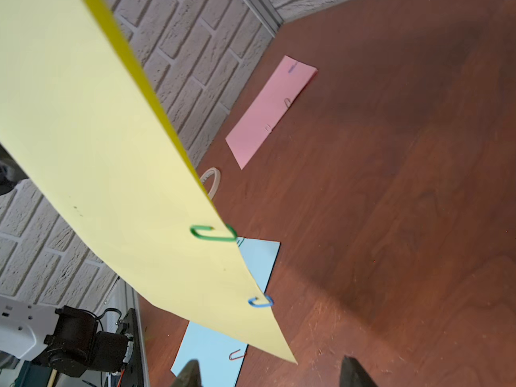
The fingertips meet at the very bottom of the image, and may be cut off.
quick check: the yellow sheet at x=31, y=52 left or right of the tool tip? left
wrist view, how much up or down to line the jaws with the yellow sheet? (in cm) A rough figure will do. 9 cm up
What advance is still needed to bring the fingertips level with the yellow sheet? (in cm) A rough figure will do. 1 cm
